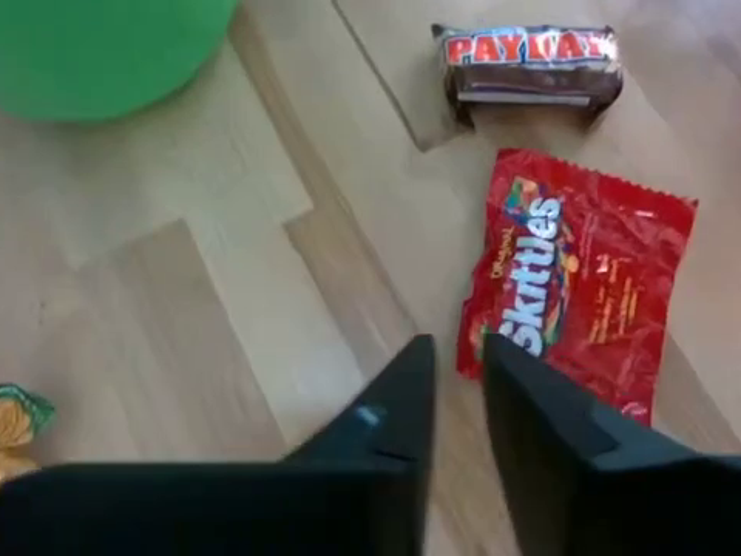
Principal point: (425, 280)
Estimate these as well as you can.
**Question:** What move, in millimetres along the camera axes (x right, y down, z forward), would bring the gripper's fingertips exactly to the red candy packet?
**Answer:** 39, -15, 52

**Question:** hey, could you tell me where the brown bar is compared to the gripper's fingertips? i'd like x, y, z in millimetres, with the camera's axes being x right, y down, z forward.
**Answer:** 26, -88, 61

